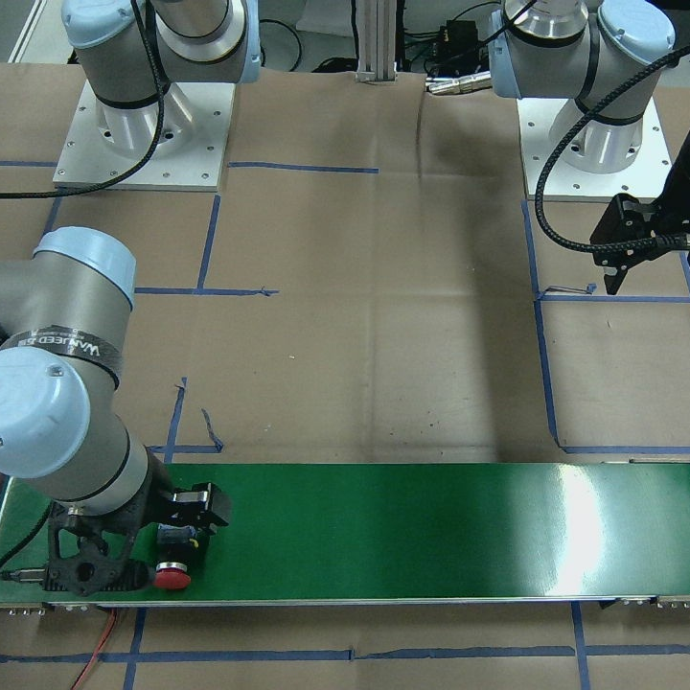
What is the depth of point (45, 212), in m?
1.03
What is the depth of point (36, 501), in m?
0.73
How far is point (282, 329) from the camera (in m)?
0.94
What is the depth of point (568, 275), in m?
1.00
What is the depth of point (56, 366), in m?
0.44
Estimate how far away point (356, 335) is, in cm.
93.9
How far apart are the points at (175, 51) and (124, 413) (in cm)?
48.3
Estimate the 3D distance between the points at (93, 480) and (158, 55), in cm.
67.5
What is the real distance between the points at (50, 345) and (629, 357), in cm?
73.0
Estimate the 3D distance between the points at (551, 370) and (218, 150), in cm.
64.3
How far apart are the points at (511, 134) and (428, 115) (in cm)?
14.5
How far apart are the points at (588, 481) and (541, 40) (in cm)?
58.2
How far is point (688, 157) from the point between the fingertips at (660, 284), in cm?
15.5
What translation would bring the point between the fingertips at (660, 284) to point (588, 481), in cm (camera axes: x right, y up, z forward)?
-2.2, -21.2, 17.3
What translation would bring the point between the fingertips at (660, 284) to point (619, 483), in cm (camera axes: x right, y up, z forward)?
1.4, -21.4, 17.4
